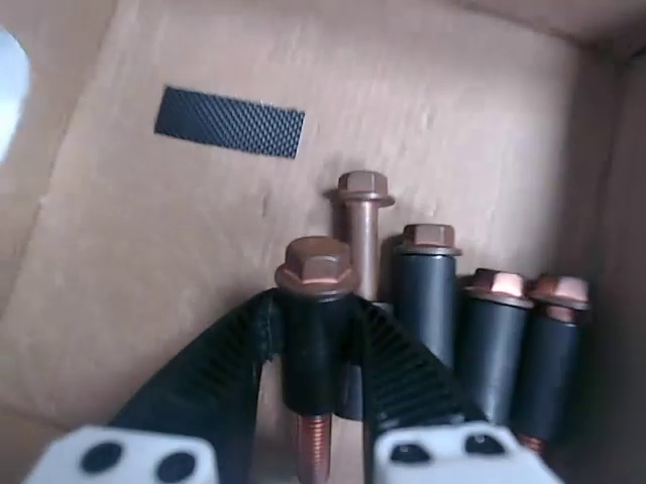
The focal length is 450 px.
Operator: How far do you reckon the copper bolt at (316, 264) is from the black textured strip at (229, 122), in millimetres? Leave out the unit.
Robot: 71
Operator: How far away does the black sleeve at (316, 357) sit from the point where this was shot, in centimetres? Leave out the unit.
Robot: 12.0
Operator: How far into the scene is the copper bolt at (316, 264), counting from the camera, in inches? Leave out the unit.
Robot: 4.6
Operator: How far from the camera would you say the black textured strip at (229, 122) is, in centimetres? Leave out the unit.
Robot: 15.8
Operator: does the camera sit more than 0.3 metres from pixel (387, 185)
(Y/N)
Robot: N
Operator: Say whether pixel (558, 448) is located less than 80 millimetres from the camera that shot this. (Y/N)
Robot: N
